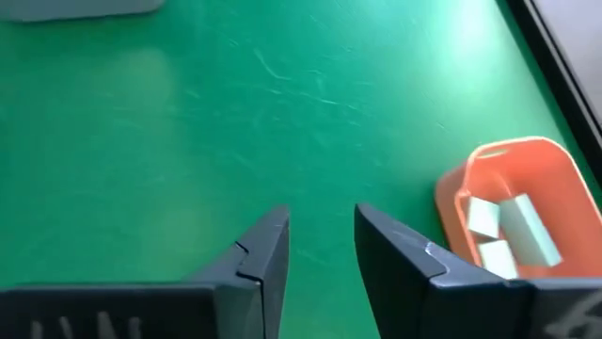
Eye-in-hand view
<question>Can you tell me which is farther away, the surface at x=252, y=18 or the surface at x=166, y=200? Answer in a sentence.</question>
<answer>Checking the surface at x=252, y=18 against the surface at x=166, y=200, the farther from the camera turns out to be the surface at x=252, y=18.</answer>
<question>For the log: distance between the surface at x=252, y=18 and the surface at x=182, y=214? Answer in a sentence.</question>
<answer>The Euclidean distance from the surface at x=252, y=18 to the surface at x=182, y=214 measures 19.7 centimeters.</answer>
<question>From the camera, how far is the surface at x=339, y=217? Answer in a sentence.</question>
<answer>From the lens, the surface at x=339, y=217 is about 25.9 centimeters away.</answer>
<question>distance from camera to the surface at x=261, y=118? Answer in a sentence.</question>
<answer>From the lens, the surface at x=261, y=118 is about 27.0 centimeters away.</answer>
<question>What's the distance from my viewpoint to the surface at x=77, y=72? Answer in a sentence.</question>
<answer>From the lens, the surface at x=77, y=72 is about 25.1 centimeters away.</answer>
